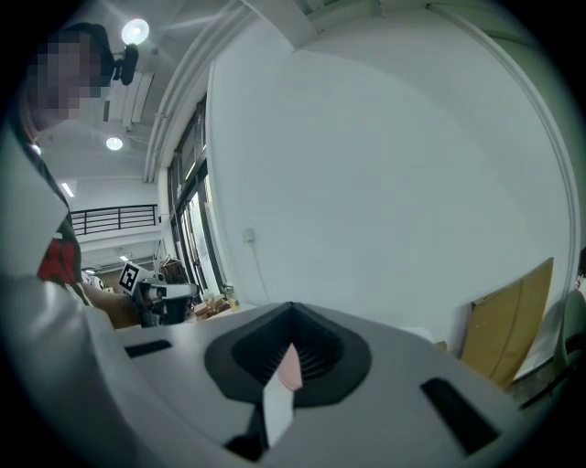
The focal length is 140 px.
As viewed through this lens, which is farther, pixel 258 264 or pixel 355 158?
pixel 258 264

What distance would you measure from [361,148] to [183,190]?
2989 millimetres

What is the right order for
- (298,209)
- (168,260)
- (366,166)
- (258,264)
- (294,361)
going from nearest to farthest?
(294,361), (366,166), (298,209), (258,264), (168,260)

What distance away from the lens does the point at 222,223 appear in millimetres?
1028

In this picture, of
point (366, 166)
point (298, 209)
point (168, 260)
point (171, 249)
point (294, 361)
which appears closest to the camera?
point (294, 361)

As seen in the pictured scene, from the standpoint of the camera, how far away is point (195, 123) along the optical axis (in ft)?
6.940

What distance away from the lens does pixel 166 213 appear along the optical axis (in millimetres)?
3265

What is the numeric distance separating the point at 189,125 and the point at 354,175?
4.250 metres

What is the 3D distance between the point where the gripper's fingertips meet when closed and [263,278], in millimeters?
807

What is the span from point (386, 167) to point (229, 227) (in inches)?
40.35

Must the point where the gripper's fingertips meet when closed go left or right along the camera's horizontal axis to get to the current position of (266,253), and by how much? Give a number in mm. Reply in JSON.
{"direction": "left", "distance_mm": 157}

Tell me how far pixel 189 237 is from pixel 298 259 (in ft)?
8.514

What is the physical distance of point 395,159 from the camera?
408mm

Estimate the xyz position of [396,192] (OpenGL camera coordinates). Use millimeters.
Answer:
(372, 154, -425)

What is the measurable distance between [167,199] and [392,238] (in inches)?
209.32

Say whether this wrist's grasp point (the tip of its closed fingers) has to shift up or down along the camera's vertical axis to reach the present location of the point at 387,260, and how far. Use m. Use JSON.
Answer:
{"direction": "down", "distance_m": 0.049}

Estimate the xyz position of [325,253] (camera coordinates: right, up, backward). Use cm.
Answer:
(13.9, -8.6, -60.8)

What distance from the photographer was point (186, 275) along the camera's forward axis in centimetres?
273.2

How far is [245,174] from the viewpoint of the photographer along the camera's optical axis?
83.5 centimetres

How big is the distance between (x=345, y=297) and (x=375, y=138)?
682mm

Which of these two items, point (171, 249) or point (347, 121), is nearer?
point (347, 121)

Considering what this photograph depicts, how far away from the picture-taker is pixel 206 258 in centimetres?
201.3

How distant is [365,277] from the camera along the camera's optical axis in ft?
1.701

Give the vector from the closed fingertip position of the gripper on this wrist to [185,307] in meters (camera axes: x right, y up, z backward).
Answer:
(-0.229, -0.106, -0.126)

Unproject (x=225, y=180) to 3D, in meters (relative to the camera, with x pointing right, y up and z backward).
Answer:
(-0.531, 0.418, -0.965)

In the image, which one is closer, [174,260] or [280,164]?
[280,164]

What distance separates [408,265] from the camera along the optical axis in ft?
1.389
